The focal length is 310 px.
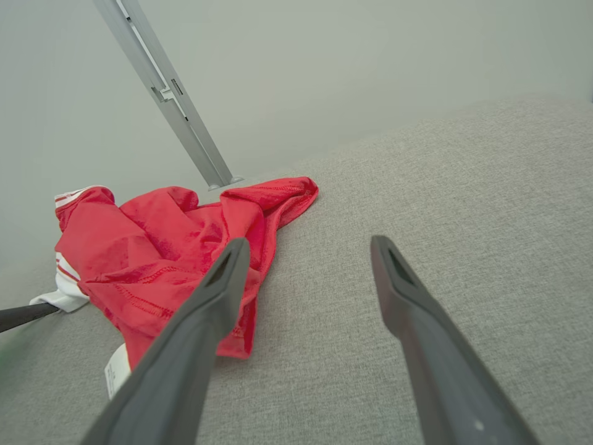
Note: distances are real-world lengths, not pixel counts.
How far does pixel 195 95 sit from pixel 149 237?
1.571ft

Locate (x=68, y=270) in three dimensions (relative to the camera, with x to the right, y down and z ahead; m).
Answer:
(-0.239, 0.050, 0.315)

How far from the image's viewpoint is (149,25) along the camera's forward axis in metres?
0.609

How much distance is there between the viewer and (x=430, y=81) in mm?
691

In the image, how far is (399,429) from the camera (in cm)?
15.3

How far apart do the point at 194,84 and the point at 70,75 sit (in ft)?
0.897

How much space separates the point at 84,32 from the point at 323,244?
710 millimetres

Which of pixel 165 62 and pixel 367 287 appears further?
pixel 165 62

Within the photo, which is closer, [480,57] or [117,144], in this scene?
[480,57]

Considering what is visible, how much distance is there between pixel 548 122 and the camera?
0.312 metres

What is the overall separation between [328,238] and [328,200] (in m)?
0.062

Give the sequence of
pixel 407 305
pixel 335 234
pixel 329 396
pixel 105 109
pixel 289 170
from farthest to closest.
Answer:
pixel 105 109 → pixel 289 170 → pixel 335 234 → pixel 329 396 → pixel 407 305

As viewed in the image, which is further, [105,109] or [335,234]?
[105,109]

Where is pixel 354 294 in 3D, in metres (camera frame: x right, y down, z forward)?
(0.042, 0.052, 0.219)

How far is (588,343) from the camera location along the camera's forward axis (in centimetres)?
15.0

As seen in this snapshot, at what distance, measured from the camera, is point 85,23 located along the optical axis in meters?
0.603

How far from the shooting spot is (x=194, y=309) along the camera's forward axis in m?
0.077

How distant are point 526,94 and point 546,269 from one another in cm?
33.1

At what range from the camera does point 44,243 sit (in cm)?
91.3

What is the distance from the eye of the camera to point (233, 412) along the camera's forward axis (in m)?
0.186

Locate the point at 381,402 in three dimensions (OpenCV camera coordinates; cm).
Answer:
(4.6, 9.8, 16.4)

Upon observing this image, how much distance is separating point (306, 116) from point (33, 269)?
0.608 metres

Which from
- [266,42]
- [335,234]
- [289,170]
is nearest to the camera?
[335,234]
